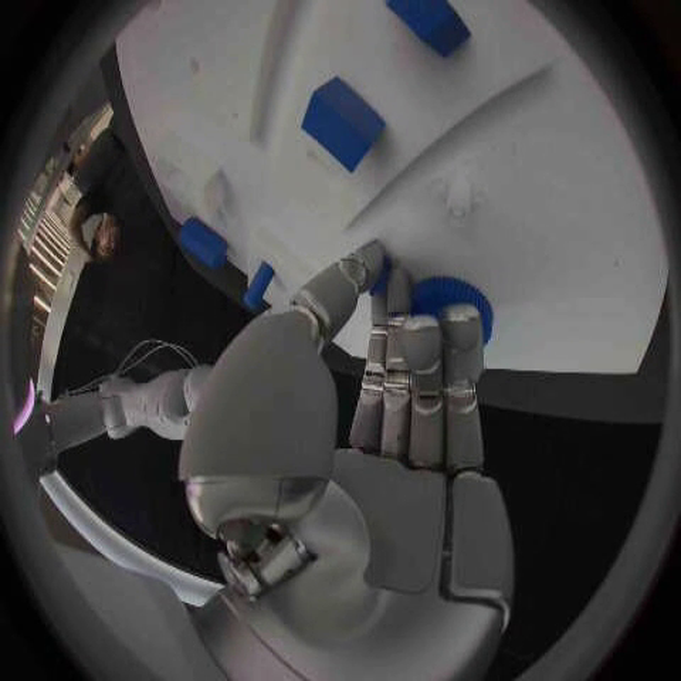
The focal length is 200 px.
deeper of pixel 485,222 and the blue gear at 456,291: The blue gear at 456,291
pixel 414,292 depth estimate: 4.5 in
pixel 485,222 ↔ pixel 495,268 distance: 0.9 in
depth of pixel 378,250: 4.1 in
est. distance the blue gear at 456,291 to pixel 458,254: 0.7 in
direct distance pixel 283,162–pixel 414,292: 3.8 in
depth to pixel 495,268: 3.0 in
